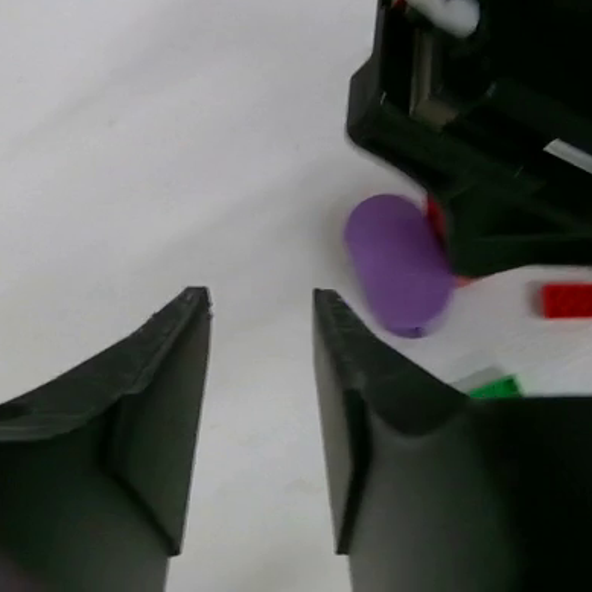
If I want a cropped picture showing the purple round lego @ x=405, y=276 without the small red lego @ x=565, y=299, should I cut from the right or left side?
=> right
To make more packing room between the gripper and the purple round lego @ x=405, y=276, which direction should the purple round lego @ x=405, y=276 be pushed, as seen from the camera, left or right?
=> right
